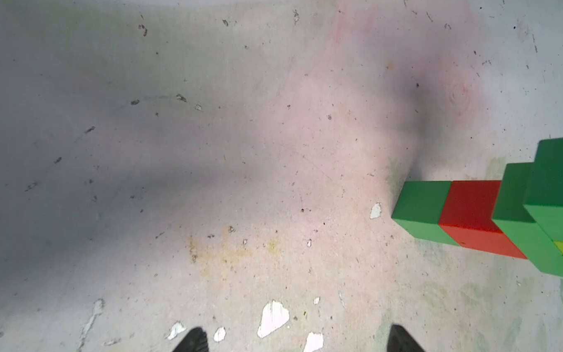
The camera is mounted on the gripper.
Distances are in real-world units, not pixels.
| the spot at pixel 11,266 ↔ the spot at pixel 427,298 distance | 10.2 inches. |
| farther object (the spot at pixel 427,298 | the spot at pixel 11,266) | The spot at pixel 427,298. |
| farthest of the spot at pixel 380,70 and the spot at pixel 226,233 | The spot at pixel 380,70. |
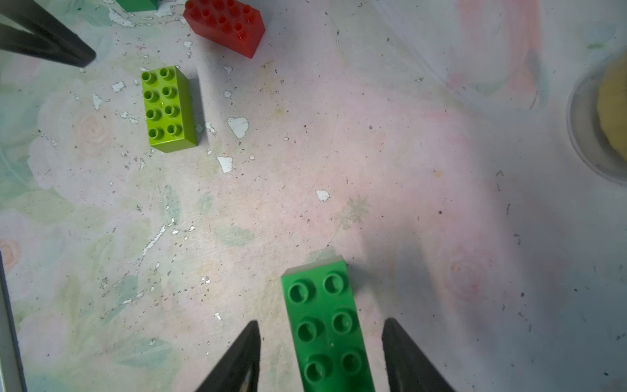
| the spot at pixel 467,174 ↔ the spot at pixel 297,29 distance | 8.4 inches. |
